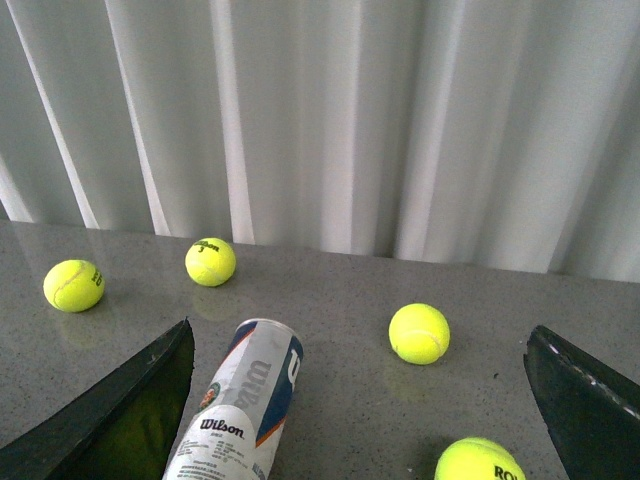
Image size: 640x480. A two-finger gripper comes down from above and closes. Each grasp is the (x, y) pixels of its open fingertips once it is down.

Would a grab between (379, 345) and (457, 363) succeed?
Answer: No

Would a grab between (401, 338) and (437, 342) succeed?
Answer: No

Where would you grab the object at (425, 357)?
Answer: [[379, 331], [457, 337]]

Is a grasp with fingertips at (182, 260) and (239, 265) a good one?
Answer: Yes

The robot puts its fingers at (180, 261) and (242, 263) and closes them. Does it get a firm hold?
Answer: Yes

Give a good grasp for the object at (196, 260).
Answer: [[178, 267], [243, 259]]

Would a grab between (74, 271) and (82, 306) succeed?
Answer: Yes

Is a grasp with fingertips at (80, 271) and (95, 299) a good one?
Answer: Yes

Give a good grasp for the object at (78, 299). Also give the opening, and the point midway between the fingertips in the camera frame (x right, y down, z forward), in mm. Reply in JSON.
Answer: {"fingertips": [[36, 292], [111, 276]], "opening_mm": 87, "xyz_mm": [-323, 52, 520]}

